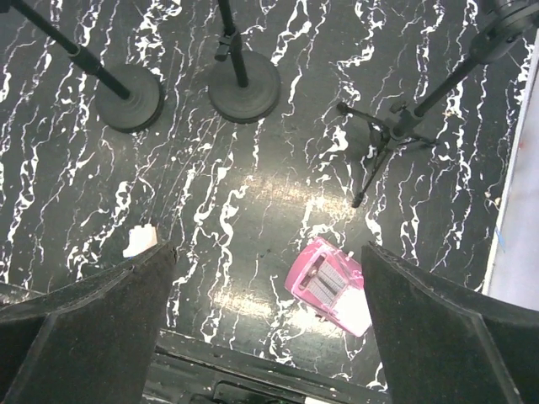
The distance between the camera and the round-based stand near (242,105) comes out to 0.505m.
The TCP must translate sideways to align with the round-based stand near (242,105), by 0.042m to the left.
